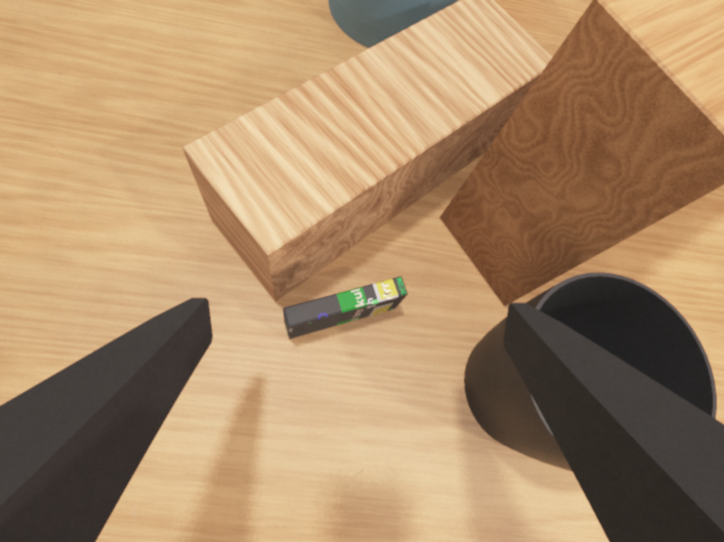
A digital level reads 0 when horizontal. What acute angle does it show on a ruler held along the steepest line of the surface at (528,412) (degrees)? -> 89 deg.
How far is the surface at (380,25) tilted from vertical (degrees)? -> 6 deg.
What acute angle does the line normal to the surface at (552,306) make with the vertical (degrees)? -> 85 deg.
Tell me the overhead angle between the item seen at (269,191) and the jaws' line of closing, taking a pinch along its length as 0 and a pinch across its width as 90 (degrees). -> 41 deg.
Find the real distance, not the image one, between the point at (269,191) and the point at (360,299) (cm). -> 6.4 centimeters.
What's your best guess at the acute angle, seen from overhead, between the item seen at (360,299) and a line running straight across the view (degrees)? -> 18 deg.
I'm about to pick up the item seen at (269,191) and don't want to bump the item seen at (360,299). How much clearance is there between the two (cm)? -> 1.1 centimeters.
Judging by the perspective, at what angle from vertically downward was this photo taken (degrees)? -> 21 deg.
